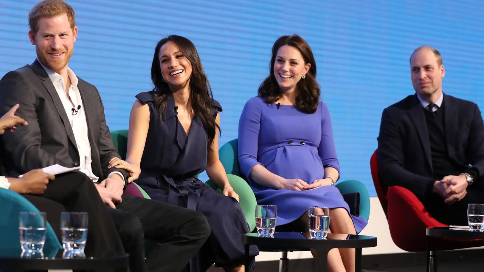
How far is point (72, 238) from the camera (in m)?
3.473
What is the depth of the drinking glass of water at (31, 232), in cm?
342.4
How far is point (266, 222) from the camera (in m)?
5.164
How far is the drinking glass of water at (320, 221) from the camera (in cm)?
508.2
